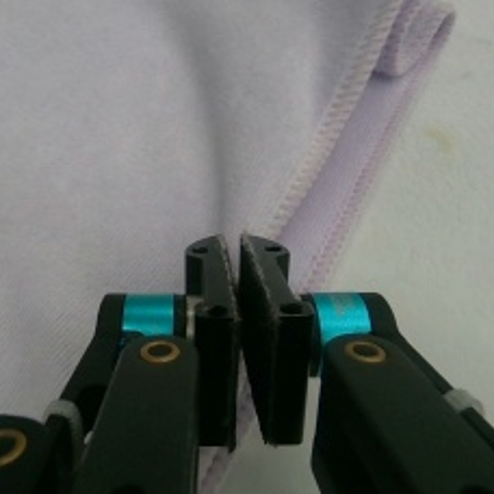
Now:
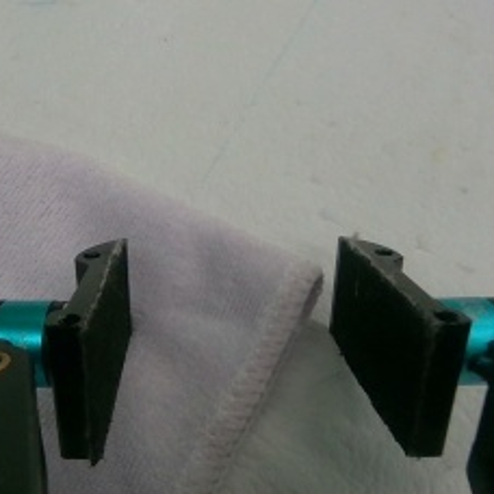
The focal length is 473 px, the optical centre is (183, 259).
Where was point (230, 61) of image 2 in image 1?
out of view
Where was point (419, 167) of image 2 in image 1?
out of view
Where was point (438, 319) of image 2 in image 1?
on the gripper
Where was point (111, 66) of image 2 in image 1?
out of view
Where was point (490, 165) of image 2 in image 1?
out of view
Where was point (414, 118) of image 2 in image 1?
out of view
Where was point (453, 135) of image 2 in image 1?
out of view
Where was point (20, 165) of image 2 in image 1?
out of view
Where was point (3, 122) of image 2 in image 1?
out of view
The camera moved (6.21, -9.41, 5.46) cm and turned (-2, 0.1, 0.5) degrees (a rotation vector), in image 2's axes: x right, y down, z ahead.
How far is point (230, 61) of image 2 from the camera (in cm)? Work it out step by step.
Match in image 1: out of view, so can't triangulate
Estimated depth: about 15.1 cm
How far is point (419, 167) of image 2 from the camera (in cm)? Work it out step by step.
Match in image 1: out of view, so can't triangulate
Estimated depth: about 12.8 cm
